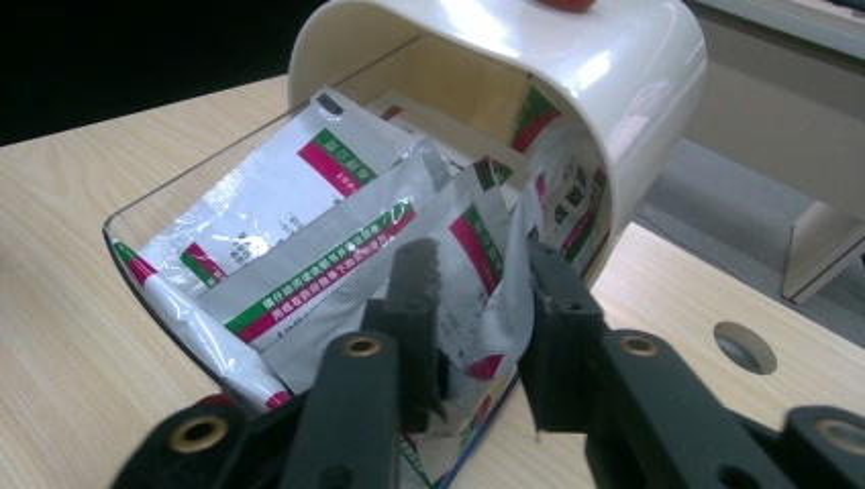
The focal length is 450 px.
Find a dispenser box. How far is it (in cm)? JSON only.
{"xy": [535, 45], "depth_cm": 12.3}
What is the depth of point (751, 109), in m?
1.205
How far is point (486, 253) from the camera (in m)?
0.122
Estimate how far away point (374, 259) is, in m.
0.115
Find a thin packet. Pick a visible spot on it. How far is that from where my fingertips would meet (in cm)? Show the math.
Where the fingertips would meet: pixel (466, 270), depth ≈ 11.2 cm
Thin packet: pixel (266, 298), depth ≈ 10.8 cm
Ahead = object depth - fingertip depth = 10.8 - 11.2 = -0.4 cm
Right of the fingertips ≈ -4.9 cm
Down from the fingertips ≈ 0.7 cm
Straight-line distance = √(ahead² + right² + down²) = √((-0.4)² + (-4.9)² + 0.7²) = 5.0 cm
